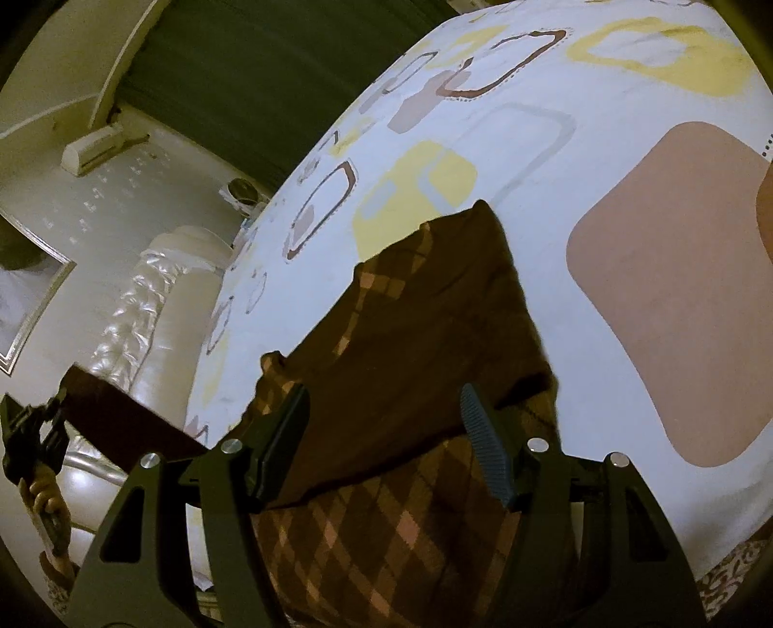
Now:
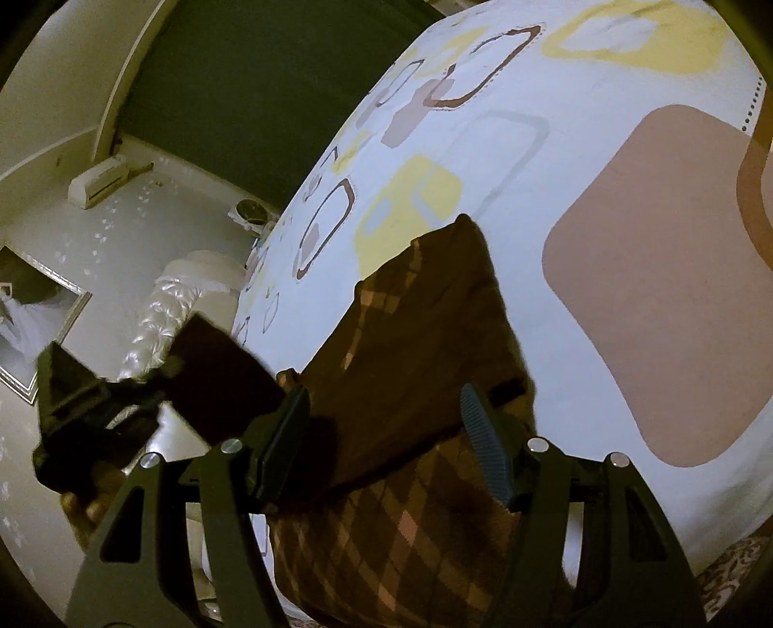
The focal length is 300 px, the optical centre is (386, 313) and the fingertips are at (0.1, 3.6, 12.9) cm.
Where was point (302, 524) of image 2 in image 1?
[284, 520]
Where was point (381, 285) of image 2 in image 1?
[383, 269]
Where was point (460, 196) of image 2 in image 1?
[474, 183]
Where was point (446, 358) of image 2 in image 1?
[451, 352]
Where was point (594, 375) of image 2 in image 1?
[620, 374]
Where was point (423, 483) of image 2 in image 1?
[428, 483]
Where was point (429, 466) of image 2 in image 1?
[434, 465]
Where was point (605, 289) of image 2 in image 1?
[633, 289]
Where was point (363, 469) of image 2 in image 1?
[356, 468]
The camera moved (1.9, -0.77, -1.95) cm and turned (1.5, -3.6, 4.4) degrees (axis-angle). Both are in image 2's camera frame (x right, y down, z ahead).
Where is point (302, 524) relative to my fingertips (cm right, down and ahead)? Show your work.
Same point in image 1: (284, 520)
Lens distortion: large, but it mostly cancels out here
Without the rotation = (284, 520) rotated by (-1.5, 3.6, -4.4) degrees = (319, 535)
Disparity in x = 319 - 302 = 17 px
Pixels from centre = 319 - 386 = -67 px
Depth = (focal length × move right - pixels from centre × move ahead) / disparity = (300 × 1.9 - (-67) × (-1.95)) / 17 = (570 - 130.65) / 17 = 439.35 / 17 = 25.8 cm
Right of the camera ≈ -9.2 cm
Down from the camera ≈ 23.2 cm
From the fingertips = (right, down, depth) - fingertips = (-9.2, 23.2, 25.8) - (0.1, 3.6, 12.9) = (-9.3, 19.6, 12.9) cm
Would the fingertips close on that exact spot? no
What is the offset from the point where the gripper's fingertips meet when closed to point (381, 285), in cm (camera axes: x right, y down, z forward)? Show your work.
Same point in image 1: (383, 269)
Lens distortion: small
Without the rotation = (383, 269) rotated by (-1.5, 3.6, -4.4) degrees = (399, 277)
Disparity in x = 399 - 381 = 18 px
Pixels from centre = 399 - 386 = 13 px
Depth = (focal length × move right - pixels from centre × move ahead) / disparity = (300 × 1.9 - 13 × (-1.95)) / 18 = (570 - (-25.35)) / 18 = 595.35 / 18 = 33.1 cm
Right of the camera = (x - centre x) × depth / focal length = (381 - 386) × 33.1 / 300 = -0.6 cm
Down from the camera = (y - centre y) × depth / focal length = (285 - 313) × 33.1 / 300 = -3.1 cm
From the fingertips = (right, down, depth) - fingertips = (-0.6, -3.1, 33.1) - (0.1, 3.6, 12.9) = (-0.7, -6.7, 20.2) cm
Would the fingertips close on that exact spot? no
